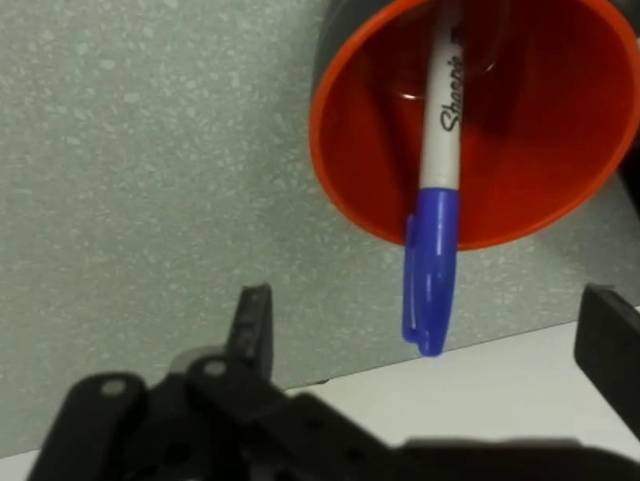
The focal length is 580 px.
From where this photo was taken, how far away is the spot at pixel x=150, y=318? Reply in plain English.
35.2 cm, roughly.
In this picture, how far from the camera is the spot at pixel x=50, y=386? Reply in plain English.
40.4 cm from the camera.
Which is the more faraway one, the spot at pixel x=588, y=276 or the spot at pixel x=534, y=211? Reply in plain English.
That's the spot at pixel x=588, y=276.
